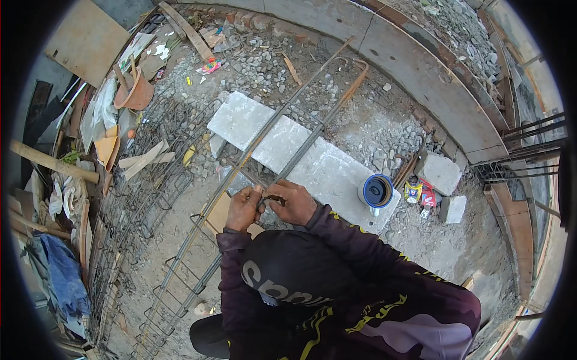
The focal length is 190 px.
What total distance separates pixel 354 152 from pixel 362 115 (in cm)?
15.4

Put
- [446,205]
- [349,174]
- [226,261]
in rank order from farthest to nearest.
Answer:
[446,205] > [349,174] > [226,261]

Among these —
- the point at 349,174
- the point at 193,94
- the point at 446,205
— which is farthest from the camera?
the point at 193,94

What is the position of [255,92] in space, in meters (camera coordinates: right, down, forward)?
(-0.153, -0.396, 0.713)

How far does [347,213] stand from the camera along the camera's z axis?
1.517ft

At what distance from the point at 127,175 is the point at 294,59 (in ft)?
3.100

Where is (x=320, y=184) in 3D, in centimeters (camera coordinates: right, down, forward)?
(7.7, -0.1, 47.2)

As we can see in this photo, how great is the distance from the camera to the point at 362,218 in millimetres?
457

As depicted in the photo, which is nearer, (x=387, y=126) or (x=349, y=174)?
(x=349, y=174)

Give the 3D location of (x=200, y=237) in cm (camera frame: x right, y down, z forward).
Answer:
(-39.2, 22.7, 70.7)

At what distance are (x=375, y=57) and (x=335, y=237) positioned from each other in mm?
682

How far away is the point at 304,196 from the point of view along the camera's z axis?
0.372 m

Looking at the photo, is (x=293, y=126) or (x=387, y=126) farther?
(x=387, y=126)

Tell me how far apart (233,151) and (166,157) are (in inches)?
12.80

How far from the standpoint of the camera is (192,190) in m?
0.717

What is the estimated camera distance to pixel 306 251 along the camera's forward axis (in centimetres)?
30.7

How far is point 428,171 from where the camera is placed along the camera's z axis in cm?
56.9

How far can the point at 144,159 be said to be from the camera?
647mm

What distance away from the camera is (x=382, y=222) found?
45.1 centimetres

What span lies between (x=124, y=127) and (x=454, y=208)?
1662 mm

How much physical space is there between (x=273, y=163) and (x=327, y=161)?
0.465 feet

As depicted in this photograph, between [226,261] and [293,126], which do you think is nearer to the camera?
[226,261]

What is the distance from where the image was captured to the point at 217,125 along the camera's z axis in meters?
0.508
